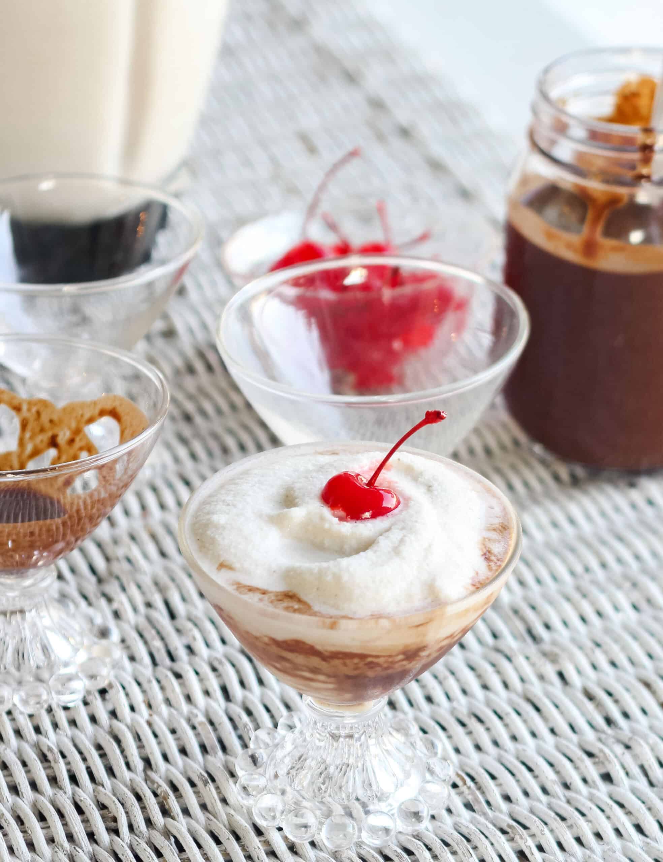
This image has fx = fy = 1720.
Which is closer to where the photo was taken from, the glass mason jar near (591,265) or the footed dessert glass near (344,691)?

the footed dessert glass

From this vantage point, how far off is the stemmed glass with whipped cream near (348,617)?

16.2 in

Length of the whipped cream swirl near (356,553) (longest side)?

3.1 in

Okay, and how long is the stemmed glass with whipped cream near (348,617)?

4.0 in

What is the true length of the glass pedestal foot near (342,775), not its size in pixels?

2.3 in

